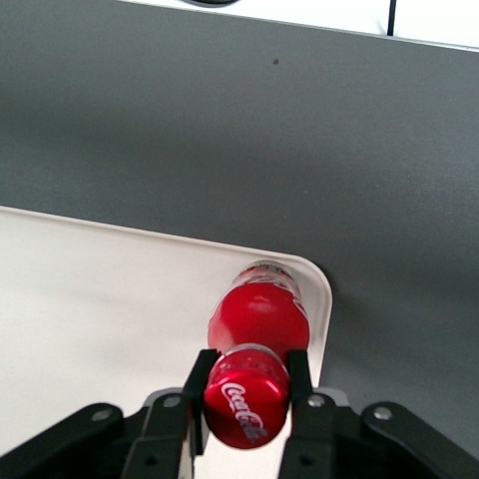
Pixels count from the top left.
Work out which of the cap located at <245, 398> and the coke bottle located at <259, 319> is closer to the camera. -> The cap
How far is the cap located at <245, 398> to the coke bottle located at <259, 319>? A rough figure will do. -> About 2 inches
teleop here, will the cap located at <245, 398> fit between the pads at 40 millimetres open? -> Yep
